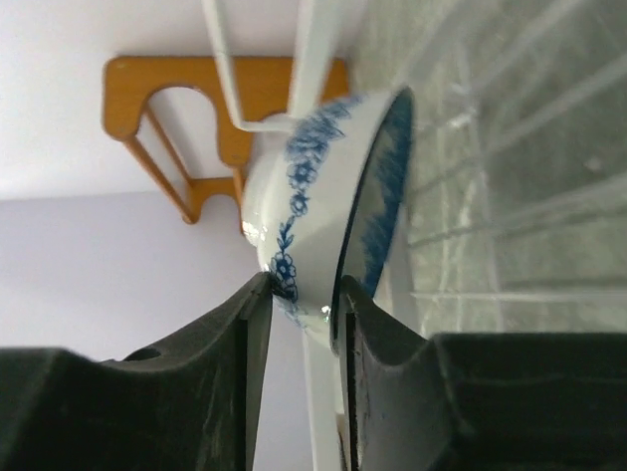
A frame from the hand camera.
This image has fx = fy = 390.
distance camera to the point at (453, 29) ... 24.8 centimeters
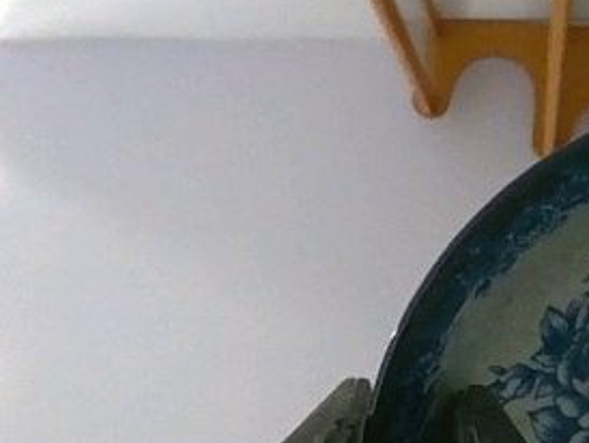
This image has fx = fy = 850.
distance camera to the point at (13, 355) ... 110.0 centimeters
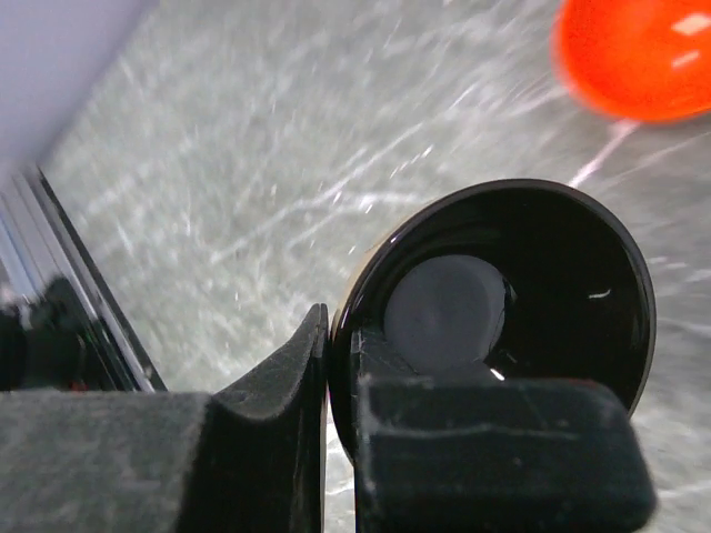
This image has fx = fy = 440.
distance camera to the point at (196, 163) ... 44.4 centimeters
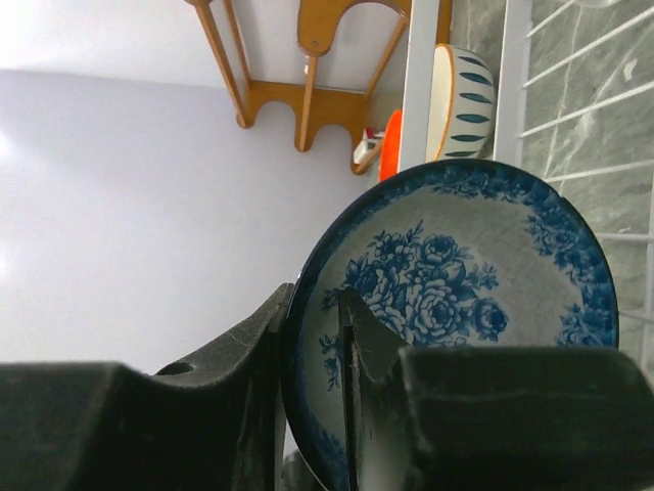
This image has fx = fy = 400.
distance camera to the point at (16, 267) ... 91.4 centimeters
